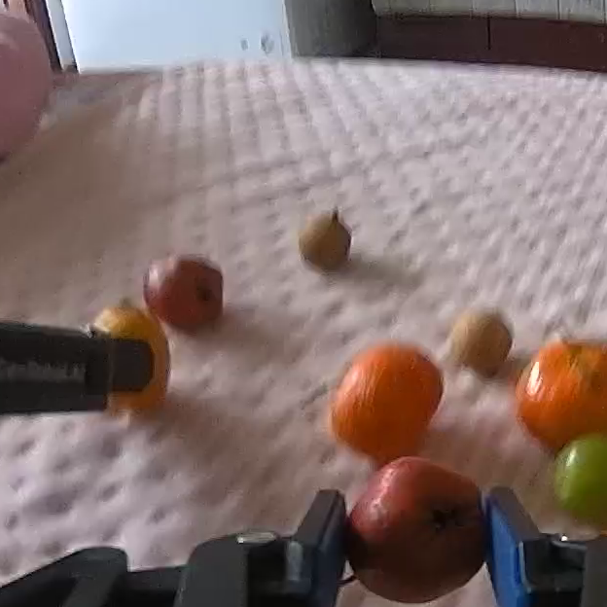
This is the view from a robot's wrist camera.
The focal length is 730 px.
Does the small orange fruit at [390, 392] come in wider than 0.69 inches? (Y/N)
Y
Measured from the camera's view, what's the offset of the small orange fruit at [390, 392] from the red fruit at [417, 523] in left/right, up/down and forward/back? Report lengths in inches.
left: 0.3 inches, up: 0.6 inches and forward: 4.0 inches
